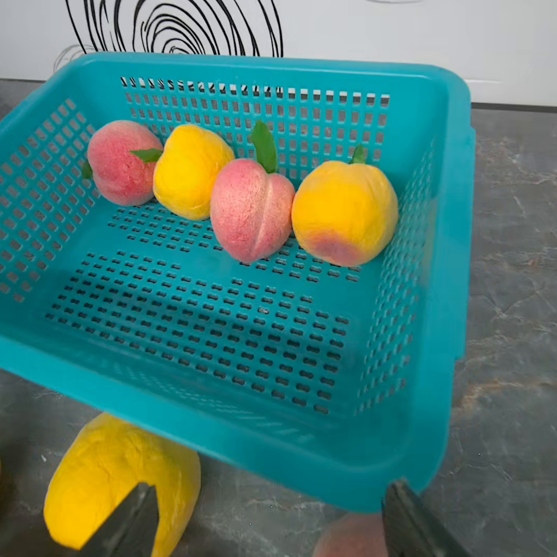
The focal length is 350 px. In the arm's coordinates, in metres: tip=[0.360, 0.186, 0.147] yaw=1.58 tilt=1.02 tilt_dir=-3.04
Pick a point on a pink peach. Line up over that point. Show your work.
Pink peach: pixel (344, 548)
Spot straight below the gripper: (302, 475)
Offset right in the picture ≈ 0.013 m
Offset up in the picture ≈ -0.024 m
Picture right, in the arm's axes = (cos(yaw), sin(yaw)) = (cos(1.58), sin(1.58)) = (-0.009, 1.000)
Picture up, in the arm's axes = (-sin(yaw), cos(yaw)) = (-1.000, -0.009)
Move = offset right × picture right + offset up × picture up = 0.013 × (-0.009, 1.000) + (-0.024) × (-1.000, -0.009) = (0.024, 0.013) m
Goal = tip + move = (0.360, 0.186) + (0.024, 0.013) = (0.384, 0.199) m
Distance to move = √(0.024² + 0.013²) = 0.027 m
Lined up before moving (within 0.02 m)? 0.027 ≥ 0.02, so no
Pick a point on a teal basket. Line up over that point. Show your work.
Teal basket: pixel (258, 66)
Spot straight below the gripper: (302, 475)
Offset right in the picture ≈ -0.027 m
Offset up in the picture ≈ 0.269 m
Picture right, in the arm's axes = (cos(yaw), sin(yaw)) = (cos(1.58), sin(1.58)) = (-0.009, 1.000)
Picture up, in the arm's axes = (-sin(yaw), cos(yaw)) = (-1.000, -0.009)
Move = offset right × picture right + offset up × picture up = -0.027 × (-0.009, 1.000) + 0.269 × (-1.000, -0.009) = (-0.269, -0.029) m
Goal = tip + move = (0.360, 0.186) + (-0.269, -0.029) = (0.091, 0.157) m
Distance to move = √((-0.269)² + (-0.029)²) = 0.271 m
Lined up before moving (within 0.02 m)? 0.271 ≥ 0.02, so no
